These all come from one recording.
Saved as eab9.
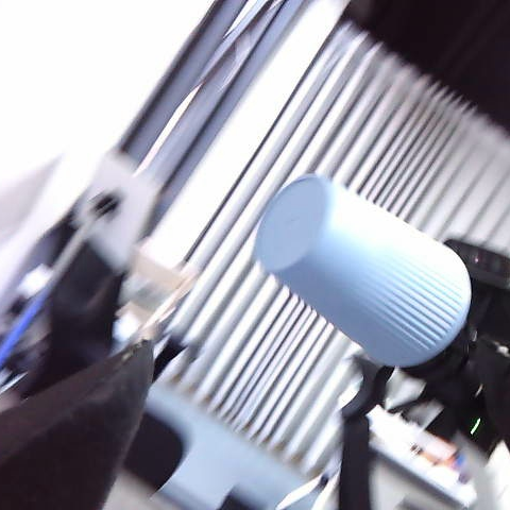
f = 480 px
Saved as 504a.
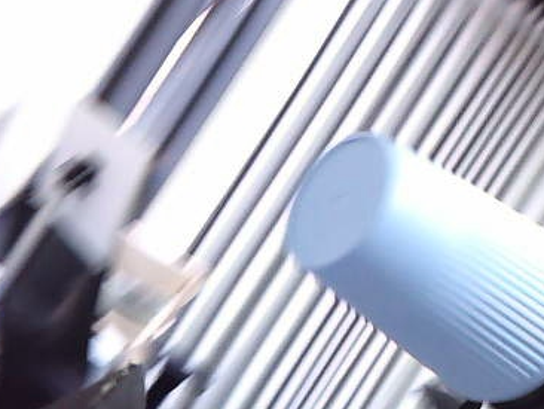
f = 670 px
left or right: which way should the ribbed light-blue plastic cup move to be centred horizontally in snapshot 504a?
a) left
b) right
a

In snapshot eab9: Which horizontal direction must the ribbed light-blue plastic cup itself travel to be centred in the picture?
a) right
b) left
b

